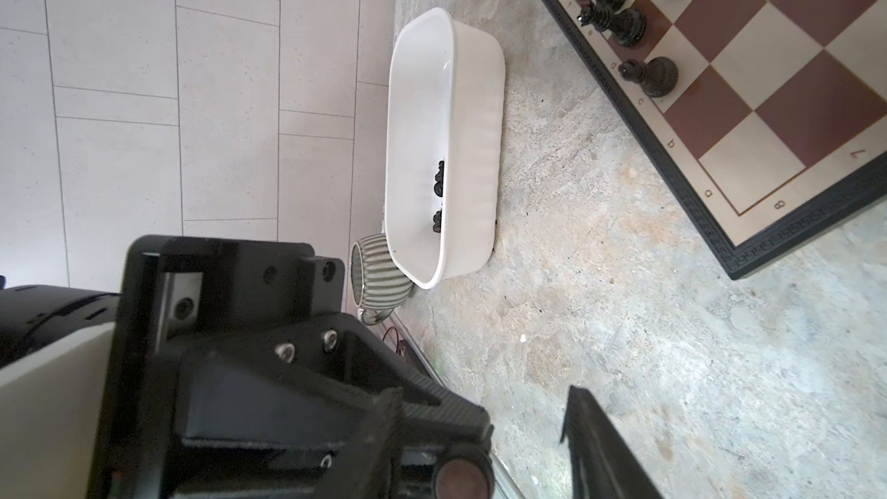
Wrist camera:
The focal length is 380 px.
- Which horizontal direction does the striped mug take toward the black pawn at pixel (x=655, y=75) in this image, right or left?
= right
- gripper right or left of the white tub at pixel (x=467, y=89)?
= right
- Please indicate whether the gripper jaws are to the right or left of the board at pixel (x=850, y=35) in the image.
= left
